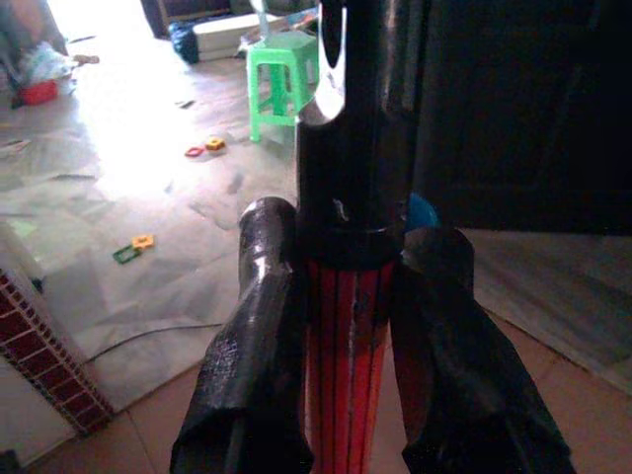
I want the depth gap: how far behind the spot at pixel <347, 416> is the spot at pixel <561, 94>? Tell me briefly. Around 0.907 metres, I think.
the spot at pixel <554, 343> further from lens than the spot at pixel <343, 215> yep
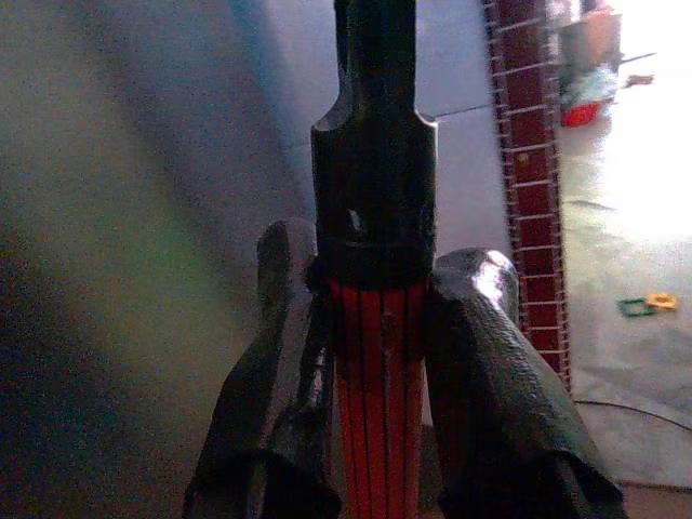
I want the depth gap: how far behind the spot at pixel <346, 387> is the spot at pixel <535, 240>? Tell me briefly. Around 0.538 metres, I think.
